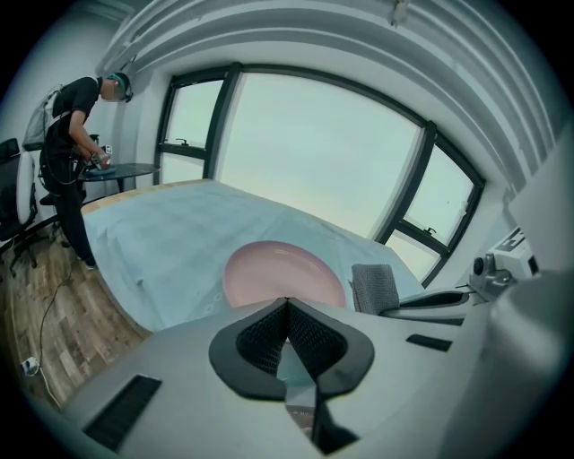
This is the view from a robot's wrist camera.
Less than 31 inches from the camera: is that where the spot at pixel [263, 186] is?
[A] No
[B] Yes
[A]

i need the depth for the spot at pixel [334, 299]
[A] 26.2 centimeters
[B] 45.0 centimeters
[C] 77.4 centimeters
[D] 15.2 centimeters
[A]

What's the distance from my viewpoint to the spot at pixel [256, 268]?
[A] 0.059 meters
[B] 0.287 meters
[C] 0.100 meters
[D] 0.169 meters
[B]

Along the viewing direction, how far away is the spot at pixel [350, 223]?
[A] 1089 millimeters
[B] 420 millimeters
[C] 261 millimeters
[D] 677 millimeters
[A]

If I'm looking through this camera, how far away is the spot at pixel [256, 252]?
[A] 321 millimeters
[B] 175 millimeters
[A]

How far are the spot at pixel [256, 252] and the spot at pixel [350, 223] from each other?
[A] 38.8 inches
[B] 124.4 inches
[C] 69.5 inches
[A]

